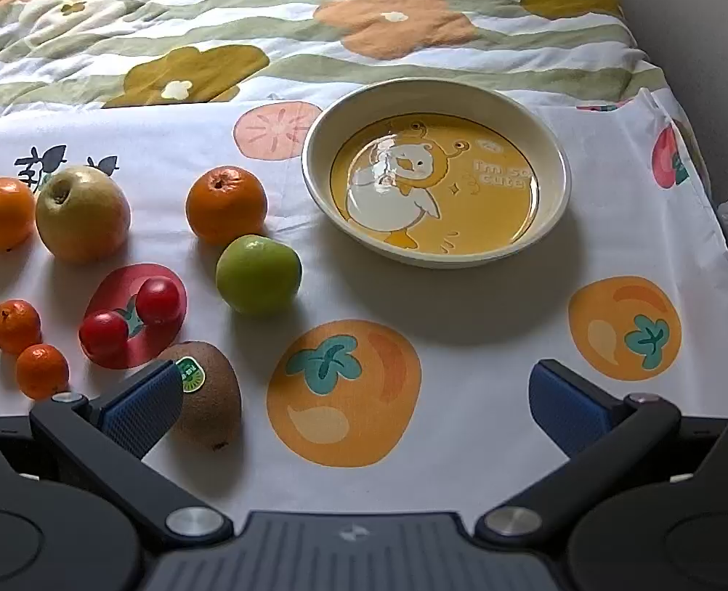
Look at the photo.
Of the two, point (694,1) and point (343,194), which one is farther back?
point (694,1)

How far does point (523,295) lie from the point of view of this shot? Don't use digits.
fourteen inches

So which is further, point (694,194) or point (139,156)?
point (139,156)

